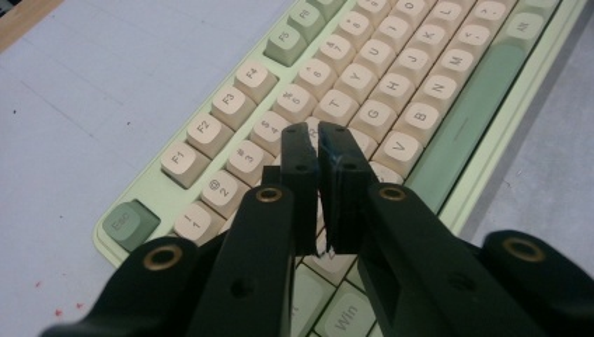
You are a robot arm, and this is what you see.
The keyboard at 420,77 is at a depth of 6.0 in.
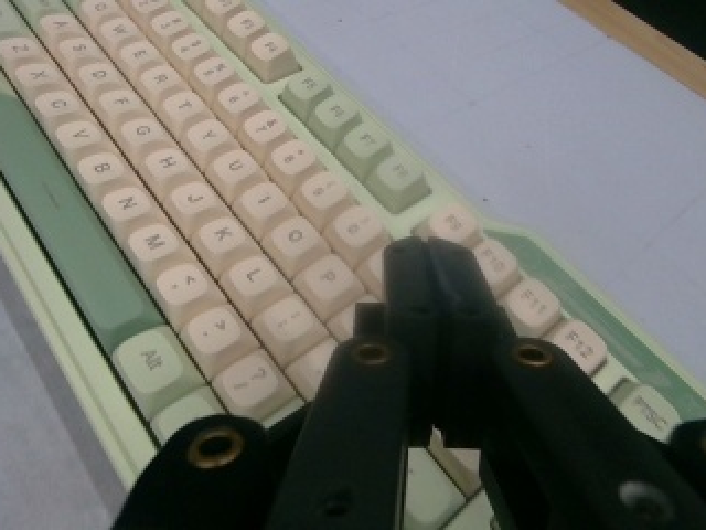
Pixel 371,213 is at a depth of 6.5 in.
